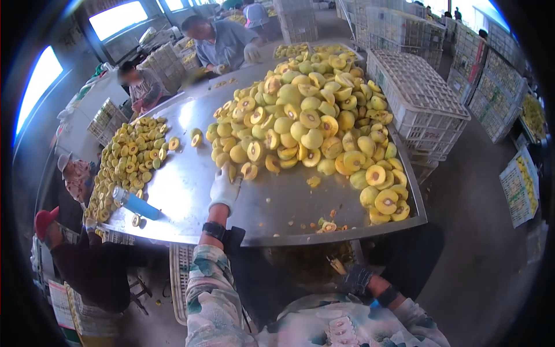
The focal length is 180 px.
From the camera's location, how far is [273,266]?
58.7 centimetres

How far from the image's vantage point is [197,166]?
0.691m

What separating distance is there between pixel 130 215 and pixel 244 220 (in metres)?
0.692

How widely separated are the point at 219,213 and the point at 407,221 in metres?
0.493

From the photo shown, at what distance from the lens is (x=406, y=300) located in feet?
0.885

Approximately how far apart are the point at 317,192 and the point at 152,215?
66.5 cm

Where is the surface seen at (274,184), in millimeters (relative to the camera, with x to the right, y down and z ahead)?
(-30, 17, 584)

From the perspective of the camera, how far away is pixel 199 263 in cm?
31.0

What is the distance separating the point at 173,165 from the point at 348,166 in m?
0.761

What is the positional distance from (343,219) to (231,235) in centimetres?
30.5

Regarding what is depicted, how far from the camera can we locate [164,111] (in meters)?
1.110

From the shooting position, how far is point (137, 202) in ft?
1.817

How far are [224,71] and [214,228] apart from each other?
1127 mm

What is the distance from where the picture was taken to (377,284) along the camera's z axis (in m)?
0.328

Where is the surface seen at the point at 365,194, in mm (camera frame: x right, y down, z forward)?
(232, 43, 464)

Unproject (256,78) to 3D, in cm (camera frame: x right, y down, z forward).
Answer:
(-16.0, -59.4, 92.4)

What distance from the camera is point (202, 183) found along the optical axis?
0.645 meters

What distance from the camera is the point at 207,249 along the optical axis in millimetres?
333
